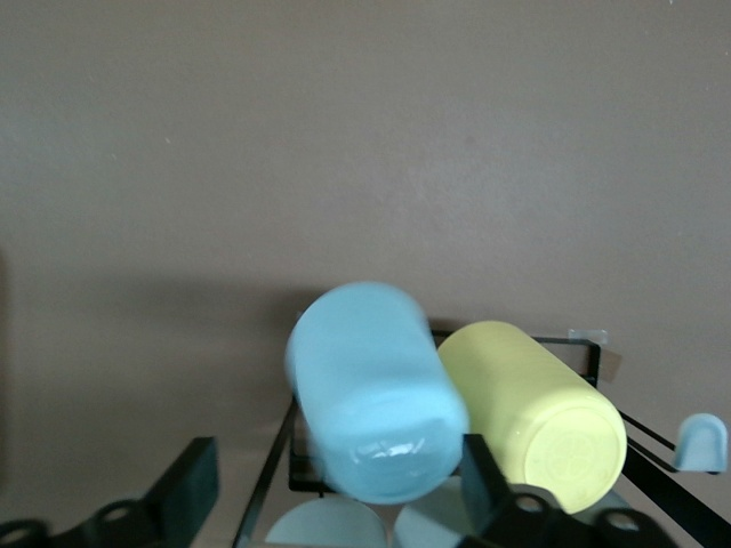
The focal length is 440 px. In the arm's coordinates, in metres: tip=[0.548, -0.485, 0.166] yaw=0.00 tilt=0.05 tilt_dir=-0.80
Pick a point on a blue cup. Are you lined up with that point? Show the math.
Blue cup: at (371, 394)
Spot straight below the gripper: (341, 446)
Error right in the image ≈ 0.011 m
Error up in the image ≈ 0.020 m
Image right, in the arm's axes = (cos(yaw), sin(yaw)) = (cos(0.00), sin(0.00)) = (1.000, 0.000)
Image up, in the arm's axes = (-sin(yaw), cos(yaw)) = (0.000, 1.000)
Move = error right × image right + error up × image up = 0.011 × (1.000, 0.000) + 0.020 × (0.000, 1.000) = (0.011, 0.020) m
New position = tip + move = (0.548, -0.485) + (0.011, 0.020) = (0.559, -0.465) m
Length of the move = √(0.011² + 0.020²) = 0.023 m
Lined up (within 0.02 m)? 0.023 ≥ 0.02, so no
